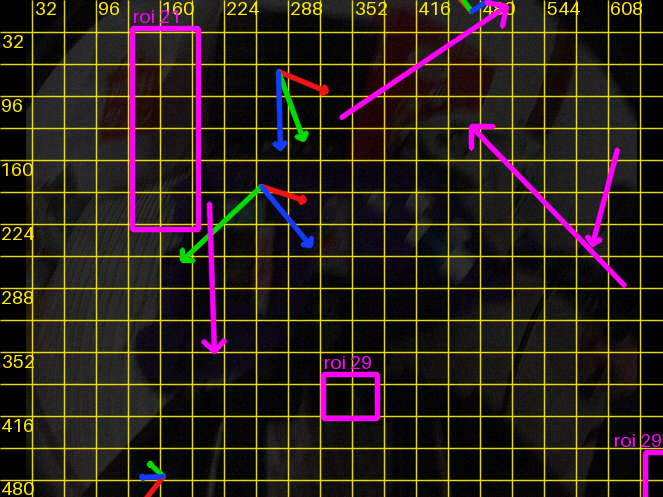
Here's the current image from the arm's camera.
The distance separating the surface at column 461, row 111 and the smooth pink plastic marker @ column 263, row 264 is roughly 33 centimeters.
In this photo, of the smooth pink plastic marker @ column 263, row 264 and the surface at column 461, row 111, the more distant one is the surface at column 461, row 111.
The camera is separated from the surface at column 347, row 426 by 14 centimeters.
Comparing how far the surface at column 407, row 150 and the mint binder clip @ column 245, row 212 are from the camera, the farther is the surface at column 407, row 150.
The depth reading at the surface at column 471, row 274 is 25 centimeters.
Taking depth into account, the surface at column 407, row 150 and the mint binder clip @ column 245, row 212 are 28 centimeters apart.
